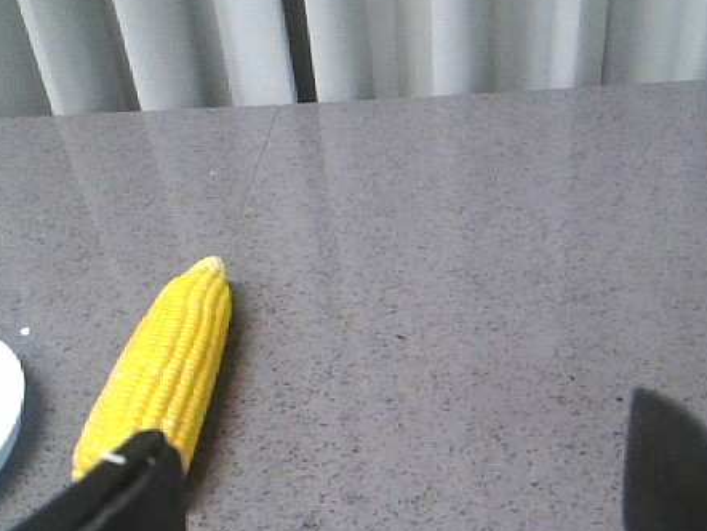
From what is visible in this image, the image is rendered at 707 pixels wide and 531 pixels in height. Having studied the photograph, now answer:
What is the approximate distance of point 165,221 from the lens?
59.4cm

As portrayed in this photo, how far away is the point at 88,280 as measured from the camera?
0.537m

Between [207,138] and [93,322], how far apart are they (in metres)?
0.260

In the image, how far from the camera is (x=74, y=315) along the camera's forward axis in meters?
0.506

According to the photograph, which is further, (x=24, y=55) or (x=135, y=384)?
(x=24, y=55)

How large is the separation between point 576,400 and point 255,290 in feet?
0.706

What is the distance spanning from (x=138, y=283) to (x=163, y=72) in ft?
1.044

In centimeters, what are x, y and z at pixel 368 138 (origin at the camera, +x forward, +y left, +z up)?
(68.3, -1.3, 11.0)

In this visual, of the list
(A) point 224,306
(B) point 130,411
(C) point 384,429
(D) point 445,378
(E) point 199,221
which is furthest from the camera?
(E) point 199,221

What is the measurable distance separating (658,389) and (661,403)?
12.51 inches

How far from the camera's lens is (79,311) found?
1.668 feet

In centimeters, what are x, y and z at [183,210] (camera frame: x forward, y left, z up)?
(60.6, 12.9, 4.2)

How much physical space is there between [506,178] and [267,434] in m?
0.298

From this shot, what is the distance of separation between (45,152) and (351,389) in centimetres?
42.7

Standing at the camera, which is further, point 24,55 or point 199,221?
point 24,55

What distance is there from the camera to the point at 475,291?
1.596 ft

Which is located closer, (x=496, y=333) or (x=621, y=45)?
(x=496, y=333)

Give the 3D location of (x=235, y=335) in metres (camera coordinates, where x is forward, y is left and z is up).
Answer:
(0.474, 0.070, -0.041)

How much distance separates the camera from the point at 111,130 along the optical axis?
74.3 centimetres

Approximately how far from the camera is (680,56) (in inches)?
28.81

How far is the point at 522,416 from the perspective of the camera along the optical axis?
1.297 feet

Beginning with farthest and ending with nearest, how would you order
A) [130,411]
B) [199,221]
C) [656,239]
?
[199,221] → [656,239] → [130,411]

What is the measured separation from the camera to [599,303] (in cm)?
46.4
